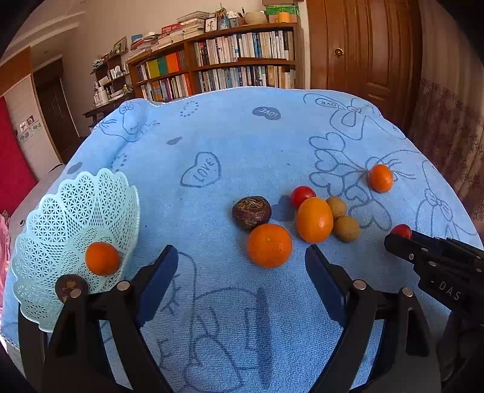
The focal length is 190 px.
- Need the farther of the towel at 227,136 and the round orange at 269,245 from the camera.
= towel
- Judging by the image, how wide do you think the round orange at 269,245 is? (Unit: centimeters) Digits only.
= 3.9
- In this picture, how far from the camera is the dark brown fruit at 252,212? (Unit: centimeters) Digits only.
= 17.9
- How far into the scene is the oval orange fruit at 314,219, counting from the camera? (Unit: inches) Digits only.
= 6.2
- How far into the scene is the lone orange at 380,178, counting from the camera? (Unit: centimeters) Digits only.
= 19.3
